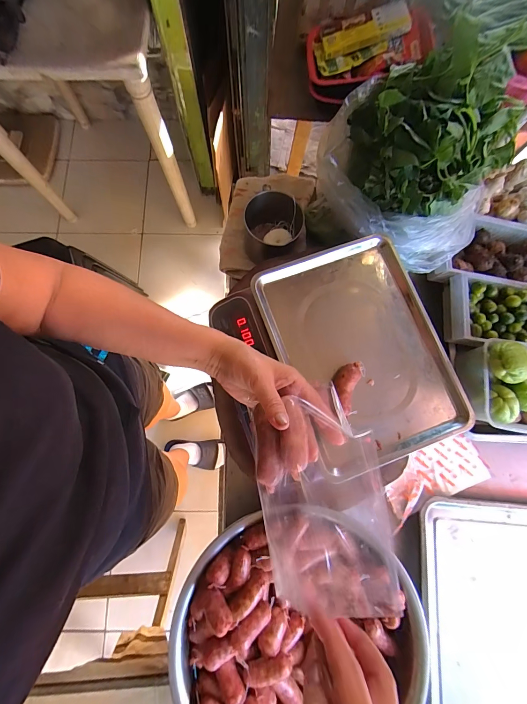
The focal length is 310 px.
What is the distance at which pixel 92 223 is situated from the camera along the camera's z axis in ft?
4.470

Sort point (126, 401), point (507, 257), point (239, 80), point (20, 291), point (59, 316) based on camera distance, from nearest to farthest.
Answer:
point (20, 291) → point (59, 316) → point (126, 401) → point (507, 257) → point (239, 80)

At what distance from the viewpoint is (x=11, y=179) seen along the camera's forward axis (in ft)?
4.396

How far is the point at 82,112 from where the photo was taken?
4.646ft

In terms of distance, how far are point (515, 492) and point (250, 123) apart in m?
1.270

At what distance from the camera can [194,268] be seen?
4.937 ft

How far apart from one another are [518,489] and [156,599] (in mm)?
997

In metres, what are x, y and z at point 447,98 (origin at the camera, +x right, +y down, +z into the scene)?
(0.257, -0.354, 0.429)

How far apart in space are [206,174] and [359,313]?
3.840ft

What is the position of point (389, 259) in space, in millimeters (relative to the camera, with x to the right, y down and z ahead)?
(200, -148, 494)

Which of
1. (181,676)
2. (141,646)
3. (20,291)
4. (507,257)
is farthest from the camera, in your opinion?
(507,257)

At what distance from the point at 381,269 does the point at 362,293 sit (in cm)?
5.2

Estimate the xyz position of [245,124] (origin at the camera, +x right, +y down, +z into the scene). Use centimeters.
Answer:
(-6.3, -79.0, 106.1)

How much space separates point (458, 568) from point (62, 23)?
1624 mm

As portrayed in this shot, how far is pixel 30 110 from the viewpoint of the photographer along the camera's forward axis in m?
1.411

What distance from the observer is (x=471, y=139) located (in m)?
0.471

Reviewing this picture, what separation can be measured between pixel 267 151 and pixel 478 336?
3.416ft

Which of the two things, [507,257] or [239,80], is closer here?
[507,257]

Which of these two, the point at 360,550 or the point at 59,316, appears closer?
the point at 59,316

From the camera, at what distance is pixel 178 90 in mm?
975

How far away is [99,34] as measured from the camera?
83.9cm

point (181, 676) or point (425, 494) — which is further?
point (425, 494)

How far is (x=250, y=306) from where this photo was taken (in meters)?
0.512
